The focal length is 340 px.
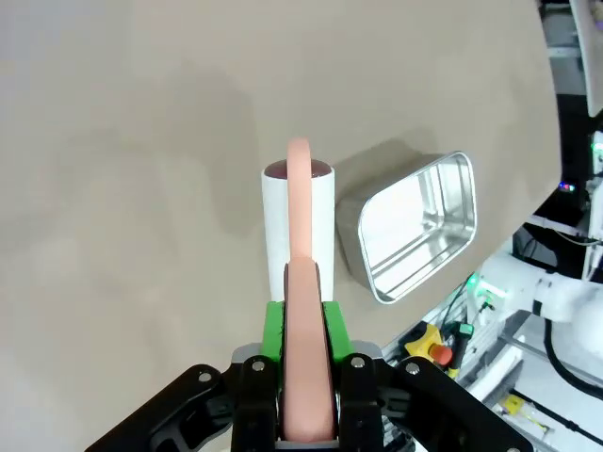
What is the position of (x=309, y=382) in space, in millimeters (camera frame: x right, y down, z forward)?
(3, 47, 99)

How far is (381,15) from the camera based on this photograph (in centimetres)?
33.5

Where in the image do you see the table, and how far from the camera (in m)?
[142, 141], 0.258 m

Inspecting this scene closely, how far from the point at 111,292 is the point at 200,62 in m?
0.217

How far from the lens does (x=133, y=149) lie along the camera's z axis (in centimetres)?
25.6

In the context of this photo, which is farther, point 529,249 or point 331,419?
point 529,249

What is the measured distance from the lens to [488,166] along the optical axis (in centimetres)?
49.0

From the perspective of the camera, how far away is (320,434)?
8.5 centimetres

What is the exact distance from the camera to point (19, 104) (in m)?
0.196

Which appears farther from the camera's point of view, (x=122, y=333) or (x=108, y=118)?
(x=122, y=333)

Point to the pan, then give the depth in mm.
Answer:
[415, 227], 432 mm

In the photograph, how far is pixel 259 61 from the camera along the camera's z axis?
28.8cm

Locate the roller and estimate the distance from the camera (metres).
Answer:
(299,221), 0.164 metres

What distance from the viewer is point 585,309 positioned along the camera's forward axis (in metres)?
0.531

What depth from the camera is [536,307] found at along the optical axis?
662mm

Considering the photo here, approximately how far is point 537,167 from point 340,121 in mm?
514

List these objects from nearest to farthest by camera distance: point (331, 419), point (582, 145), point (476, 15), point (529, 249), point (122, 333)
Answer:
point (331, 419) → point (122, 333) → point (476, 15) → point (582, 145) → point (529, 249)

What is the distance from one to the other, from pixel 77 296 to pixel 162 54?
0.222m

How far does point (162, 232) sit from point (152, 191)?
3.7cm

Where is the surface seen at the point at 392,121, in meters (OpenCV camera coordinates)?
(0.107, -0.127, 0.376)
